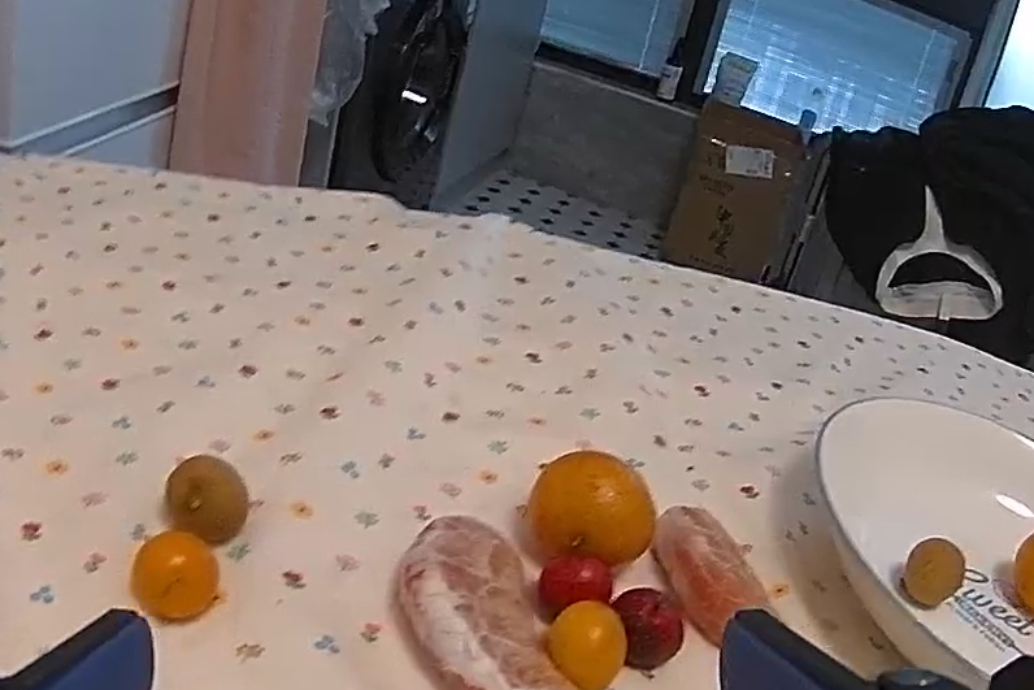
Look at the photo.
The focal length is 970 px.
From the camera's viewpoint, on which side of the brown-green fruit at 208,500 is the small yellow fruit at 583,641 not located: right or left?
left

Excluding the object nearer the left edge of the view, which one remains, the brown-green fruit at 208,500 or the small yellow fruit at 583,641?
the small yellow fruit

